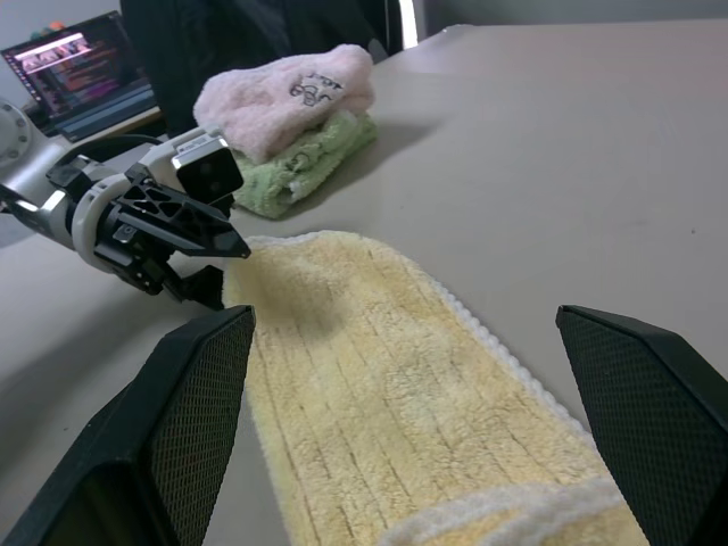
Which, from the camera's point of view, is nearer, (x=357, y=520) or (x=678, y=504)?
(x=678, y=504)

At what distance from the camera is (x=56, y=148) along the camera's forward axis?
12.19 inches

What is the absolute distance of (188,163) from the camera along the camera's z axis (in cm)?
29.7

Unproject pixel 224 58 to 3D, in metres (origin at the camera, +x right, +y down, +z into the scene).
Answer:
(-0.236, -0.385, 0.789)

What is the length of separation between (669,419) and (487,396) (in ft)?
0.440

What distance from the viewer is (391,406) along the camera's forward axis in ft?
0.671

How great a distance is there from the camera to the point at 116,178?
11.24 inches

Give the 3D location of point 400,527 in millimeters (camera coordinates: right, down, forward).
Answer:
(16, 93, 165)

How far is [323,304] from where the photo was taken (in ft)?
0.890

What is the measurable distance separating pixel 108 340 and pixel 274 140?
21.2 centimetres

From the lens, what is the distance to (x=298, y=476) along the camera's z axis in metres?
0.200

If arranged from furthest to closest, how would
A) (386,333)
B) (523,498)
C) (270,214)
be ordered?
(270,214)
(386,333)
(523,498)

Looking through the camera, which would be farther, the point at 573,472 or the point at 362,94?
the point at 362,94

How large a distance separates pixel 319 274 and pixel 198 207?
3.31 inches

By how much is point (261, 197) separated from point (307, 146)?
0.205 feet

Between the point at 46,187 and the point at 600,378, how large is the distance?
339mm

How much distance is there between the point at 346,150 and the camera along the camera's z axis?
1.425 ft

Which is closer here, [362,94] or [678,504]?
[678,504]

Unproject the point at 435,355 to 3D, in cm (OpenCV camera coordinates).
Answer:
(3.8, 4.0, 22.2)

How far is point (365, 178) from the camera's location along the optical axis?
0.418m

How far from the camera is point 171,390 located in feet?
0.208

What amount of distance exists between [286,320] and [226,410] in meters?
0.189

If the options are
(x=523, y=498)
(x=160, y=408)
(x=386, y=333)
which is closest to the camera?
(x=160, y=408)
